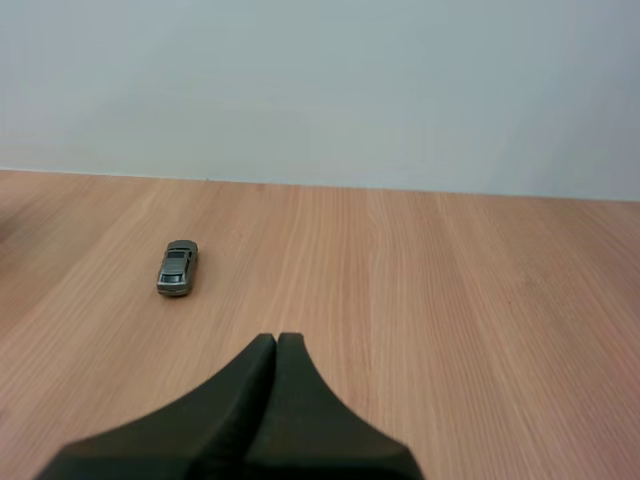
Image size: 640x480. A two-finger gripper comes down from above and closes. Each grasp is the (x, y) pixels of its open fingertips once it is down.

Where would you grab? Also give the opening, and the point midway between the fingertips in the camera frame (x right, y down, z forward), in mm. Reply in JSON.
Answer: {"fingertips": [[153, 272], [208, 268]], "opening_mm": 47, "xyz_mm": [-124, 23, 339]}

